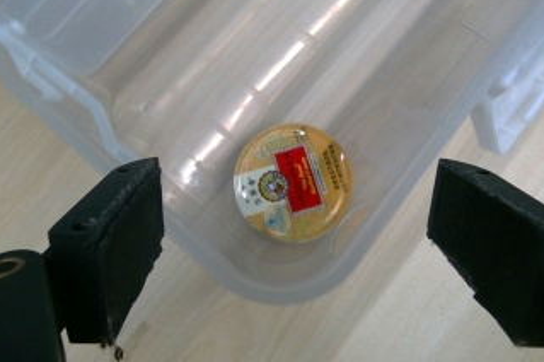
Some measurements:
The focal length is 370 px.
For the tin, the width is 6.8 centimetres.
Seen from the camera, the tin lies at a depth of 21.5 centimetres.
